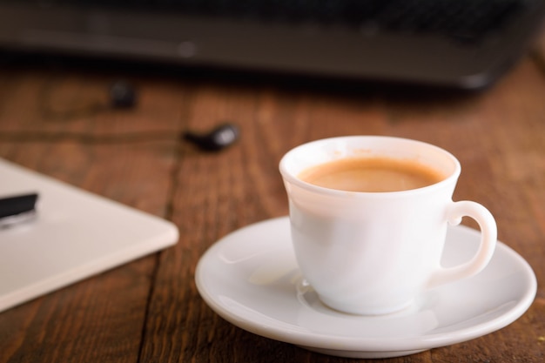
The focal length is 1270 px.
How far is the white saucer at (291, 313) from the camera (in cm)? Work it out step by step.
Opposite edges: (194, 281), (534, 298)
Actual size ≈ 15.9 cm
Apparent size = √((534 - 194)² + (298 - 281)²) = 340 px
Distance = focal length × actual size / apparent size = 1270 × 15.9 / 340 = 59.4 cm
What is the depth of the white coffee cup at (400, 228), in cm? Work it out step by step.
Opposite edges: (290, 224), (496, 224)
Actual size ≈ 9.5 cm
Apparent size = 496 - 290 = 206 px
Distance = focal length × actual size / apparent size = 1270 × 9.5 / 206 = 58.6 cm
